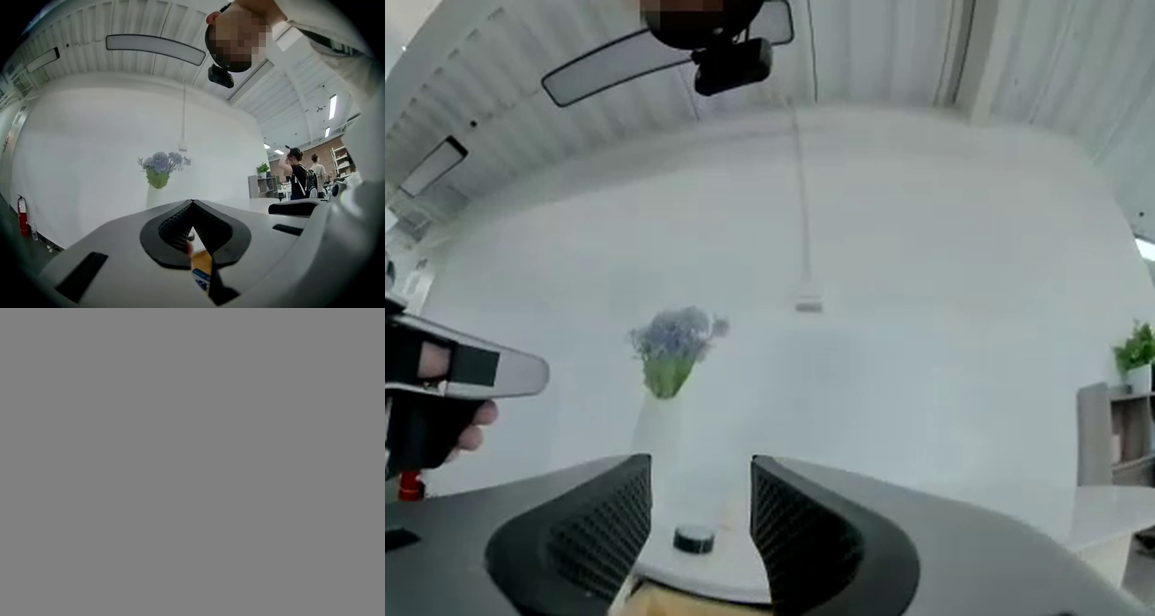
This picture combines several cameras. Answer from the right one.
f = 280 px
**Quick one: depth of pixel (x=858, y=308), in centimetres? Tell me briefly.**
The camera is separated from pixel (x=858, y=308) by 96.5 cm.

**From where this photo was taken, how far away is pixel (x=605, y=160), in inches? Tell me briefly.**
The camera is separated from pixel (x=605, y=160) by 58.7 in.

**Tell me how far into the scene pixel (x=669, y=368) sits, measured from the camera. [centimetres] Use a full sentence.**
In this image, the depth of pixel (x=669, y=368) is roughly 38.1 cm.

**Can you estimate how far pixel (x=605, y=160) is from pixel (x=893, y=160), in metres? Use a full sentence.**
The direct distance between pixel (x=893, y=160) and pixel (x=605, y=160) works out to 1.663 m.

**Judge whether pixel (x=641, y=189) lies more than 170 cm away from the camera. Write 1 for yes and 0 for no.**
0

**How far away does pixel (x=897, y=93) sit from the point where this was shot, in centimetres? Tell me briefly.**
The range from the camera to pixel (x=897, y=93) is 139.8 cm.

